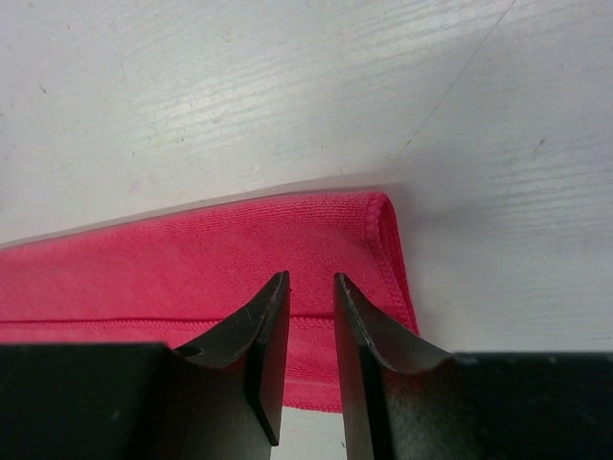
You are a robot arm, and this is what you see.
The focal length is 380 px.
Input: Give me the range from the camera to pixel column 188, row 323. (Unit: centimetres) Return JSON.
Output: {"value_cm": 23.4}
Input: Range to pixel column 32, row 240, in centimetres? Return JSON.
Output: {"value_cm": 26.7}
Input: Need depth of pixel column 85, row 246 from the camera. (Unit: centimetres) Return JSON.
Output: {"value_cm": 23.4}
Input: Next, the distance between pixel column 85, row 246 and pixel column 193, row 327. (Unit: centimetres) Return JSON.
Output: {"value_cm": 8.5}
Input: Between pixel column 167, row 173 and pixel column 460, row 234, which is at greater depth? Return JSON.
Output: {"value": "pixel column 167, row 173"}
